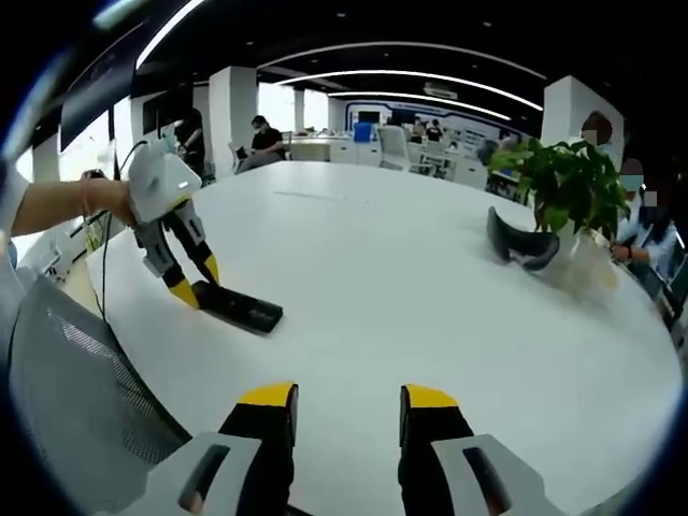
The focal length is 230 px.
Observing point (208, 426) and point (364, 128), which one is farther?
point (364, 128)

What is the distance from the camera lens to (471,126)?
4329 mm

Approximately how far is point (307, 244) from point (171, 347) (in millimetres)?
273

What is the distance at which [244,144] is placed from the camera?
3.414 meters

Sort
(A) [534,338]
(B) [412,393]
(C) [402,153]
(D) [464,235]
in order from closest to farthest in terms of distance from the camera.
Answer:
(B) [412,393] < (A) [534,338] < (D) [464,235] < (C) [402,153]

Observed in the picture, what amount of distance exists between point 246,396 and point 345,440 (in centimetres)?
11.1

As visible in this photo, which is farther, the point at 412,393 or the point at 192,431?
the point at 192,431

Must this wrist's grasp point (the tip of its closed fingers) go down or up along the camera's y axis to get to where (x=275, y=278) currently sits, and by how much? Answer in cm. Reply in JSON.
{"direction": "up", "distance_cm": 5.2}

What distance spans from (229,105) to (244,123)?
0.516m

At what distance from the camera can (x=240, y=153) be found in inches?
107.91

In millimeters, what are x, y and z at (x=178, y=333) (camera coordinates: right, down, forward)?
(-204, 70, 219)

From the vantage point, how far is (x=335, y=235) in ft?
1.370

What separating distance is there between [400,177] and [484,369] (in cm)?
84.5

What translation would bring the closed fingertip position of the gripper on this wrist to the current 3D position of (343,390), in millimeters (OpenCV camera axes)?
(-13, 47, 58)

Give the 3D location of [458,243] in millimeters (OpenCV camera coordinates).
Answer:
(229, -67, 415)

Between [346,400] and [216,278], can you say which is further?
[216,278]

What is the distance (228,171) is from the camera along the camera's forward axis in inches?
133.75

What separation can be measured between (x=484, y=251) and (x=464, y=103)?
6.385 meters

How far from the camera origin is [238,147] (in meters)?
2.920

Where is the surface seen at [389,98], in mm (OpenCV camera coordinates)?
(1241, -4952, 4791)

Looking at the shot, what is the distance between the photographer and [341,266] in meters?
0.339

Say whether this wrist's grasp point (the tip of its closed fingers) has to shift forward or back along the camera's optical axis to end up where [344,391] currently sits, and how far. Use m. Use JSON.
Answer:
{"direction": "forward", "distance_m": 0.057}

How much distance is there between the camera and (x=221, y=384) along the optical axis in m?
0.179

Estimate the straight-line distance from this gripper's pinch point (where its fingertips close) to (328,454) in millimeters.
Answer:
87

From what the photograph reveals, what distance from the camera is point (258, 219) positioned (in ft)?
1.580

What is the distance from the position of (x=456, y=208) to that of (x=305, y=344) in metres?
0.599

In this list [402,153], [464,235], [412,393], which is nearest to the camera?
[412,393]
